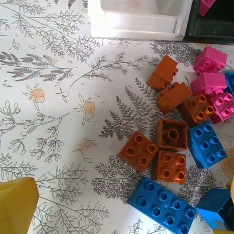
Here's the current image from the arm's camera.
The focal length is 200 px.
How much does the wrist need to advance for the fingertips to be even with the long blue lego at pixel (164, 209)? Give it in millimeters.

roughly 62mm

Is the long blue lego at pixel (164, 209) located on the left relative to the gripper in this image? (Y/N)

N

